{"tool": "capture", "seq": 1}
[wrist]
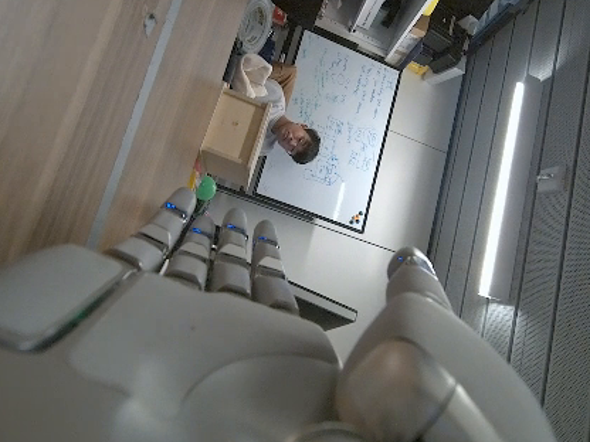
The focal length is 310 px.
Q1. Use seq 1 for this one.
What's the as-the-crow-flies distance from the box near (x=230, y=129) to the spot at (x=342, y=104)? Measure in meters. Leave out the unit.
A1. 1.76

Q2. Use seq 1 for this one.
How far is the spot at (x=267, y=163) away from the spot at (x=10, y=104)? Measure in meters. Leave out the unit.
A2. 1.95

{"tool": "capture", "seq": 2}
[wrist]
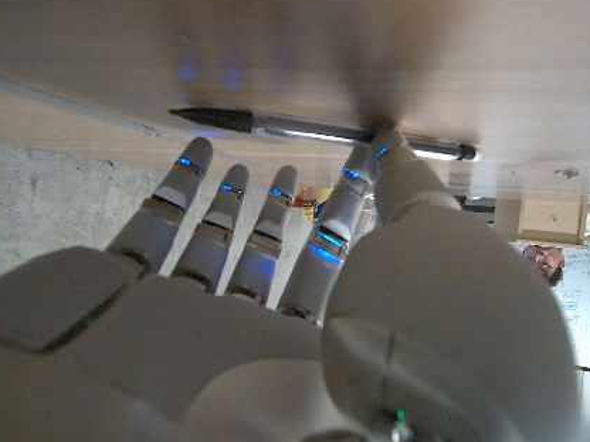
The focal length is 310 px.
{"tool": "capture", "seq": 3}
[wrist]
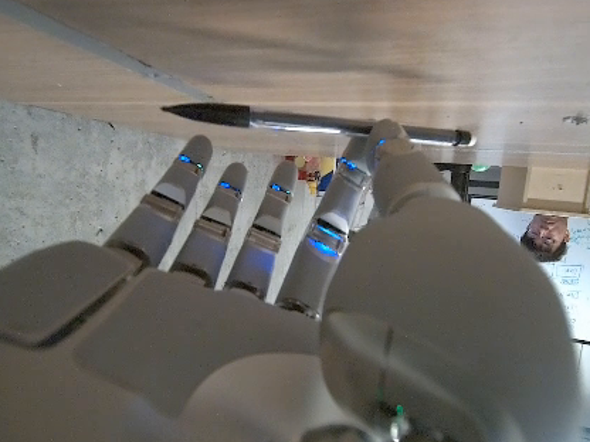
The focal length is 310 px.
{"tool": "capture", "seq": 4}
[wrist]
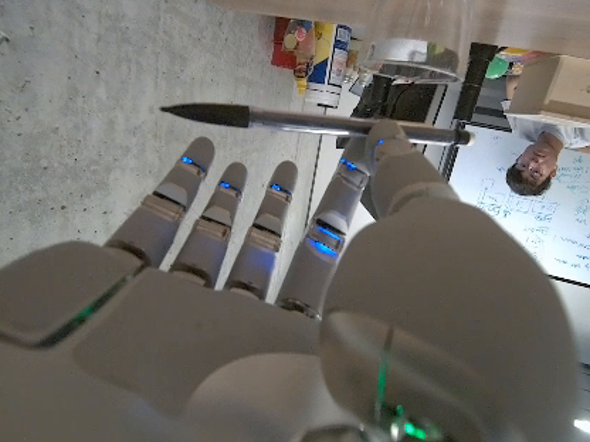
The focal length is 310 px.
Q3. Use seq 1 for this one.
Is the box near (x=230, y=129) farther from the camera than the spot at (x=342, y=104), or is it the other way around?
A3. spot at (x=342, y=104)

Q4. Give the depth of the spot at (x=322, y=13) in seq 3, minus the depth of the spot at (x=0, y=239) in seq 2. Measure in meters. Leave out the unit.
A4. -0.21

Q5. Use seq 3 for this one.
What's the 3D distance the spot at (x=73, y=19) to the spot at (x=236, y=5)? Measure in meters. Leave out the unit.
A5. 0.07

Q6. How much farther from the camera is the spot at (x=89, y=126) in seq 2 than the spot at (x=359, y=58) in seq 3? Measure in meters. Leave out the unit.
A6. 0.04

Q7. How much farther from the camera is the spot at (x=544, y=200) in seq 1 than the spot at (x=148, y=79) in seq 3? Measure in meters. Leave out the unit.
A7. 1.45

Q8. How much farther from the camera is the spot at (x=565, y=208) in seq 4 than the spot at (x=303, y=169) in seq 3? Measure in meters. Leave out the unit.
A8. 0.85

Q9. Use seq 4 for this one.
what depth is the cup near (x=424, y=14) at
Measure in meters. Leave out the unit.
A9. 0.25

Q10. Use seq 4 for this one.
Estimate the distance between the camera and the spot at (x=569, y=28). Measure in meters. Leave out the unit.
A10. 0.41

